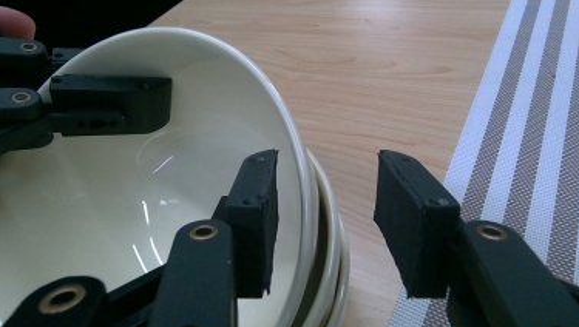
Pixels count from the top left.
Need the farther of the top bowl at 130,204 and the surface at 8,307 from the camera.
The top bowl at 130,204
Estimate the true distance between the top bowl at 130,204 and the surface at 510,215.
Roughly 8.0 inches
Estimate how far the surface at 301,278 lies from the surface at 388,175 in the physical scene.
Roughly 1.4 inches
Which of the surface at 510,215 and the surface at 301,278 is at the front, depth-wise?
The surface at 301,278
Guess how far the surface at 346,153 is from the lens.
Roughly 9.9 inches
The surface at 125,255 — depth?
Roughly 6.1 inches
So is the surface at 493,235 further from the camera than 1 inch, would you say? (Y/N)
Y
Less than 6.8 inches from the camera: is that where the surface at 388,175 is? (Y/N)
Y
